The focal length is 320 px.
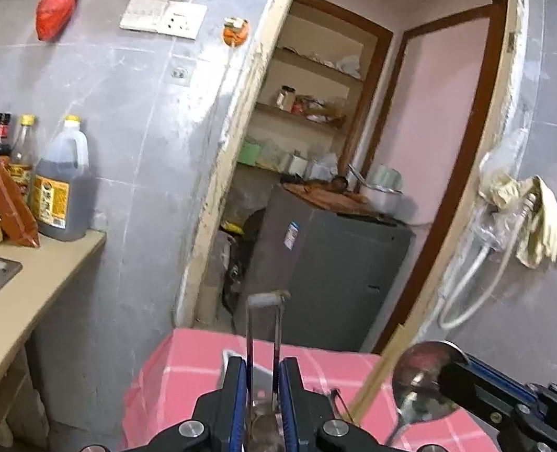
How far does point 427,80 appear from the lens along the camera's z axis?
57.91 inches

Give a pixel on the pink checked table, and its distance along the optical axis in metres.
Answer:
[173,381], 0.331 metres

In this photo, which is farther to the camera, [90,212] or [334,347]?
[334,347]

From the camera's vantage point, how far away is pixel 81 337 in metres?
0.712

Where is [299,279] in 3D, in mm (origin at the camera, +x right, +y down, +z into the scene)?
(81, 201, 1200)

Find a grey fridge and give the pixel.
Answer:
[319,276]

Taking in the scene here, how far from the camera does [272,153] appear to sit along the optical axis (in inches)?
78.94

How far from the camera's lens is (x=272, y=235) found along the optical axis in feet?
4.776

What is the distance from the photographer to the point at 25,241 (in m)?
0.473

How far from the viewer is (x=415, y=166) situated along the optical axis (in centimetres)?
146.4

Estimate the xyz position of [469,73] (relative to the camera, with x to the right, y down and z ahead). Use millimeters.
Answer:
(846, -726, 1152)

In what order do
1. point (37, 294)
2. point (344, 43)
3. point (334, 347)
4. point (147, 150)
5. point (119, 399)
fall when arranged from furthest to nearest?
point (344, 43)
point (334, 347)
point (119, 399)
point (147, 150)
point (37, 294)

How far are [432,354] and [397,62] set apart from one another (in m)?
2.097

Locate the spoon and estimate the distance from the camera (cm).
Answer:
(419, 370), 13.3 cm

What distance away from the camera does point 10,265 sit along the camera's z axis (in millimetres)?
399

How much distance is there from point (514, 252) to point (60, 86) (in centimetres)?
118.9

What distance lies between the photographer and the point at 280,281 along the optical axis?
126.9 centimetres

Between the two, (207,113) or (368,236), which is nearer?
(207,113)

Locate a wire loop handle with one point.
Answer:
(264, 302)

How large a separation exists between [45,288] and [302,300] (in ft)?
3.199

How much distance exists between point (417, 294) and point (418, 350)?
36.82 inches
